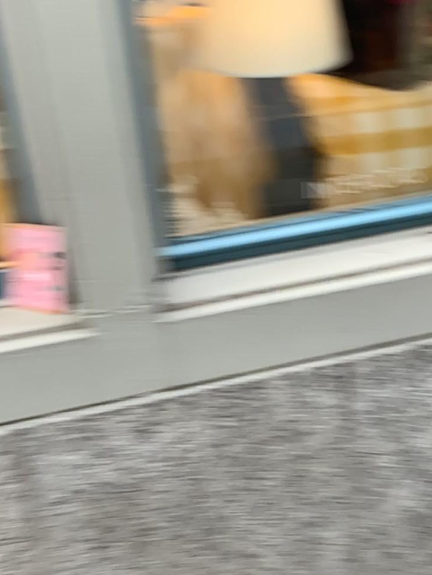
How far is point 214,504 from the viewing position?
1.81 m

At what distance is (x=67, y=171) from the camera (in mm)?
1600

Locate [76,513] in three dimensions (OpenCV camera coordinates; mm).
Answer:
(-260, 420, 1747)

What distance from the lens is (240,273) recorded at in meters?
1.76

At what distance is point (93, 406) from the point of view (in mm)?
1698

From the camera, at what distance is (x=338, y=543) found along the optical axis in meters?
1.91

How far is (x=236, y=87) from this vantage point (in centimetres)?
209

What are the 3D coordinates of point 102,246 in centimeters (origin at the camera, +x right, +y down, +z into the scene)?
(-19, -7, 163)

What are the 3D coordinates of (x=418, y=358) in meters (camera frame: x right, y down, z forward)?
(0.40, 0.14, 1.82)

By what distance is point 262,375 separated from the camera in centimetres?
176

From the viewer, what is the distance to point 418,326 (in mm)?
1808

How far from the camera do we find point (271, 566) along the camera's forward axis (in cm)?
189
